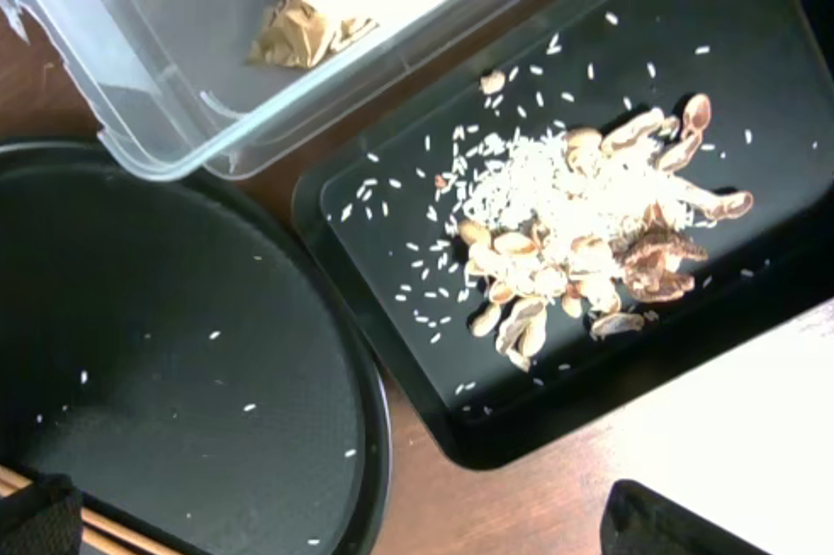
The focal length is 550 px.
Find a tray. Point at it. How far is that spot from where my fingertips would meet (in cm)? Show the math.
Where the fingertips would meet: at (336, 506), depth ≈ 9.5 cm
Tray: at (778, 265), depth ≈ 29.1 cm
Forward = object depth - fingertip depth = 29.1 - 9.5 = 19.6 cm
Right of the fingertips ≈ 23.5 cm
Down from the fingertips ≈ -5.5 cm
Total distance = sqrt(forward^2 + right^2 + down^2) = sqrt(19.6^2 + 23.5^2 + (-5.5)^2) = 31.1 cm
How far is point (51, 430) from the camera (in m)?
0.353
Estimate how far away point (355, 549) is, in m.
0.348
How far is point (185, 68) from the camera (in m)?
0.293
